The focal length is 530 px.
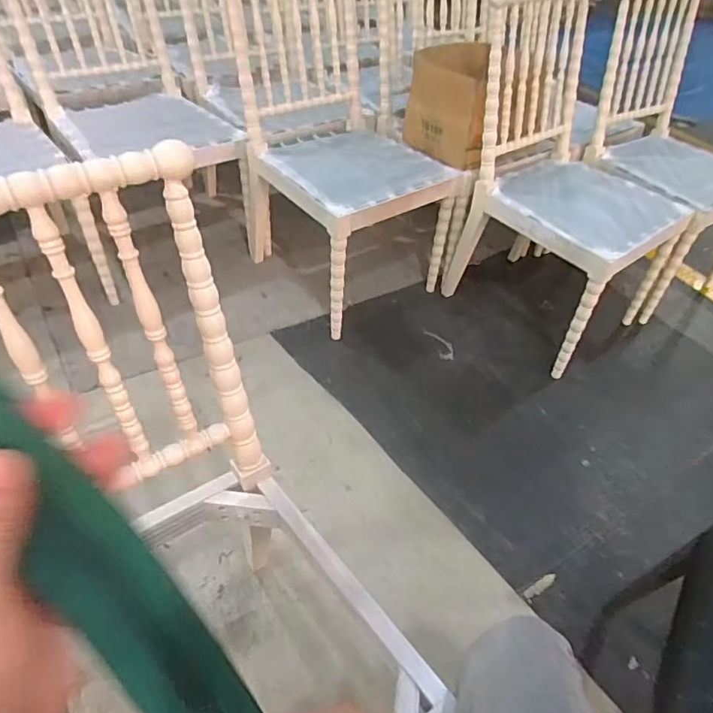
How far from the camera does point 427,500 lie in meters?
1.25

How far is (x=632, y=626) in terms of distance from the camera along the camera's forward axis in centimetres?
101.7

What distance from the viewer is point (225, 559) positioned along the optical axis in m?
1.14

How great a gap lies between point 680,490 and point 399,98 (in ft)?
4.68

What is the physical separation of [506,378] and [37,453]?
143.2 centimetres

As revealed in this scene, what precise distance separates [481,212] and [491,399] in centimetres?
54.1

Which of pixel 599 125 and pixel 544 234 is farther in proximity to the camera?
pixel 599 125

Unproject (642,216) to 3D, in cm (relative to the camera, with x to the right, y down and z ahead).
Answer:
(75.6, -36.8, 137.7)

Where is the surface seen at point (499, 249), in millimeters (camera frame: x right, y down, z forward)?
(511, -381, 1888)

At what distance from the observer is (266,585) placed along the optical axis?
1.10m

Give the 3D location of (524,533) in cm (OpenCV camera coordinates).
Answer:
(39.8, 41.9, 123.1)

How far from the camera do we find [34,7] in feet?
5.09

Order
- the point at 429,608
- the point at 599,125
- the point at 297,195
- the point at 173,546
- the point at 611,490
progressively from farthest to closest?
the point at 599,125 → the point at 297,195 → the point at 611,490 → the point at 173,546 → the point at 429,608

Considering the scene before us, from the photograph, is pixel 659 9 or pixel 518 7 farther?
pixel 659 9

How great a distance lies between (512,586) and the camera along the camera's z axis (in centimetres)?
110.7

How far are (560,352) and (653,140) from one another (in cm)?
83.3

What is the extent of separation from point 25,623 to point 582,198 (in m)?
1.57

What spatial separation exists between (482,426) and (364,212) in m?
0.66

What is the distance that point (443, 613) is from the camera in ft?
3.44

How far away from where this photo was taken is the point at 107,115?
1732 millimetres

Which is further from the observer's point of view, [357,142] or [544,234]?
[357,142]

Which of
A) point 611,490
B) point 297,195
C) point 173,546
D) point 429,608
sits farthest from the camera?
point 297,195

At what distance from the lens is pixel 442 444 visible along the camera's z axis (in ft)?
4.66
